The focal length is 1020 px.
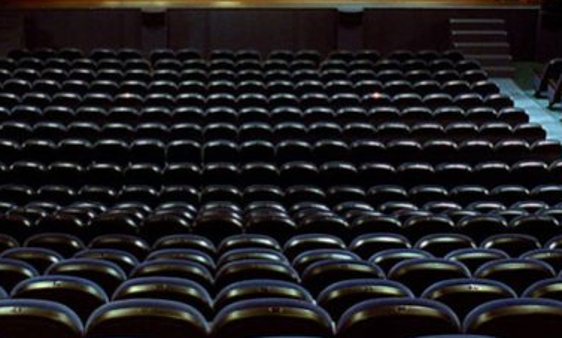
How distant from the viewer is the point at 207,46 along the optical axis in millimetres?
16653

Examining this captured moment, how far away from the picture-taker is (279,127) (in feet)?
33.5

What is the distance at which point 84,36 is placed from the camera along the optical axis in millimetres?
16581

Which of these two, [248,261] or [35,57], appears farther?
[35,57]

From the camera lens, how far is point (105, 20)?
16434 mm

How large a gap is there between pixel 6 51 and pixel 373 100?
23.5 ft

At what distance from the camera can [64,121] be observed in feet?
35.2

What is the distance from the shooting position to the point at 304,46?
1665 cm

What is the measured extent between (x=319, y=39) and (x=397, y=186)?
792 cm

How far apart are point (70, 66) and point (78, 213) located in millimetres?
6391

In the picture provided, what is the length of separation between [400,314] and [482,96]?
845cm

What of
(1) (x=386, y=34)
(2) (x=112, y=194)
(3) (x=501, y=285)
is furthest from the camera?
(1) (x=386, y=34)

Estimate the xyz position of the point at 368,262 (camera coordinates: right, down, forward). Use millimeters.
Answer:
(504, 537, 5867)

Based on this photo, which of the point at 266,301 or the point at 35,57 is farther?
the point at 35,57

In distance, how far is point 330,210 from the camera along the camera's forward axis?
799 centimetres

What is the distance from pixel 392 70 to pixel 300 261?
769 cm

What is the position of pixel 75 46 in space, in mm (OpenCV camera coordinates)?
(-3408, -2023, 16696)

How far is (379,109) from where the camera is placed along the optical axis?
36.4ft

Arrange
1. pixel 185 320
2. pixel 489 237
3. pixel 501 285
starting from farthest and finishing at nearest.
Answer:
1. pixel 489 237
2. pixel 501 285
3. pixel 185 320

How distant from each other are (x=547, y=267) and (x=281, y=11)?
37.1 ft

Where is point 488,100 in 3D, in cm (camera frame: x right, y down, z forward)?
(244, -81, 1199)

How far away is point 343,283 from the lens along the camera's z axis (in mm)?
5092
